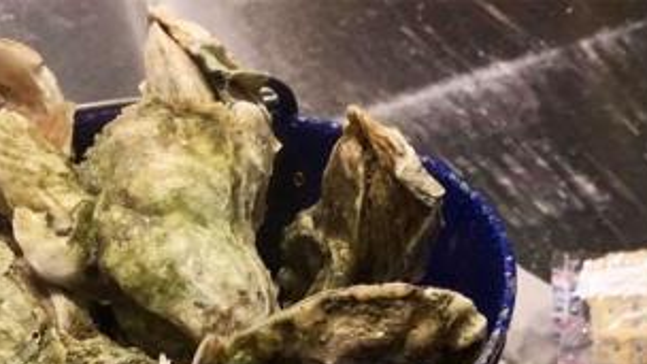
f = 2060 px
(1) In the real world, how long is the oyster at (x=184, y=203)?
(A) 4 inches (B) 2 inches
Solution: (A)
